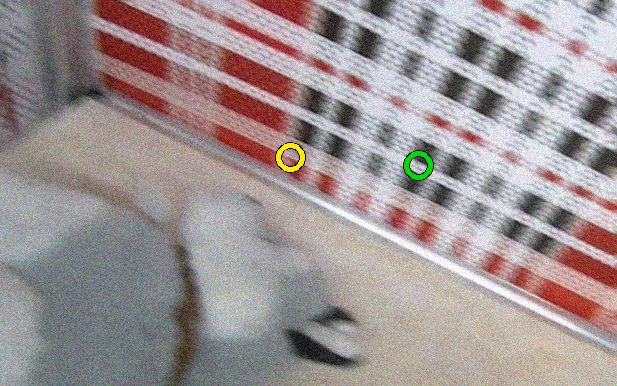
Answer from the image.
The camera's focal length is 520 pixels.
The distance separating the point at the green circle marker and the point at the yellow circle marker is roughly 129 millimeters.
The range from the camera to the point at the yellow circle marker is 543 millimeters.
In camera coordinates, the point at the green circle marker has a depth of 497 millimeters.
